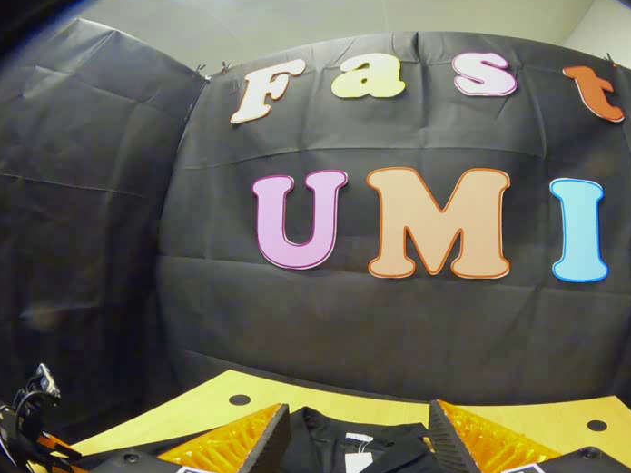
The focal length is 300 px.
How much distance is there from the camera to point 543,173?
572 millimetres

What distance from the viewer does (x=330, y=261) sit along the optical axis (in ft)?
2.495

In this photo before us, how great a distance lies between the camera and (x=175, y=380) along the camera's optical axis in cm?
97.5

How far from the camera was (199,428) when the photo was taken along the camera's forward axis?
0.428 meters

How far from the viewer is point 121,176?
853mm

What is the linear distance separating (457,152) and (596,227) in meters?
0.416

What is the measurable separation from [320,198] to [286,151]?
22.1cm

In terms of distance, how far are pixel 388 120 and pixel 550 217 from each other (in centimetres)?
50.5

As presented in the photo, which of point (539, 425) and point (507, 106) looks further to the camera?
point (507, 106)

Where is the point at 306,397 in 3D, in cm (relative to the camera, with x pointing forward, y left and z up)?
(59.3, 3.0, -41.1)

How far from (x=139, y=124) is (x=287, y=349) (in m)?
1.011

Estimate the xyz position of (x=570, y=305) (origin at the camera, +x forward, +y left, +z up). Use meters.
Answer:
(0.497, -0.596, -0.146)

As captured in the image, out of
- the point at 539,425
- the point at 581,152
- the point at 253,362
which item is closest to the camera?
the point at 539,425

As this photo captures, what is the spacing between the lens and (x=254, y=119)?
3.149ft

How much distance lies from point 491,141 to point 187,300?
107.9 centimetres

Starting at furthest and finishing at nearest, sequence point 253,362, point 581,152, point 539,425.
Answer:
point 253,362
point 581,152
point 539,425

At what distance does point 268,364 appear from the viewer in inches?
31.34

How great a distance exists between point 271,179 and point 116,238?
578mm

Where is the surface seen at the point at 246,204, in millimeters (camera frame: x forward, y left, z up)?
(904, 210, 117)

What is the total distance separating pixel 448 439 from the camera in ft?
0.262

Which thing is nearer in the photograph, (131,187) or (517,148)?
(517,148)

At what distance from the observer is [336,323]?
0.728 metres
